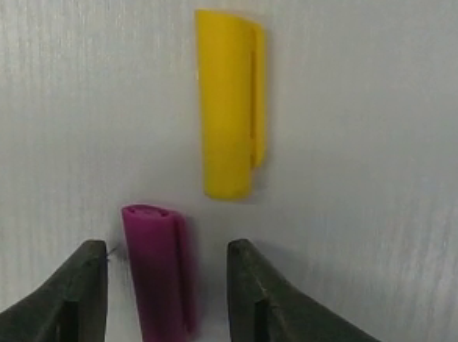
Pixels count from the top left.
Question: How long is the yellow cap located at [229, 39], as best you can tell? Answer in a sentence.
Answer: From one end to the other, the yellow cap located at [229, 39] is roughly 4.0 cm.

Question: How wide do my fingers need to spread to hold the yellow cap located at [229, 39]? Answer in a sentence.
Answer: The width across the yellow cap located at [229, 39] works out to 1.4 cm.

Question: Depth estimate for the yellow cap located at [229, 39], please. Answer in a sentence.
Answer: Seen from the camera, the yellow cap located at [229, 39] lies at a depth of 12.8 cm.

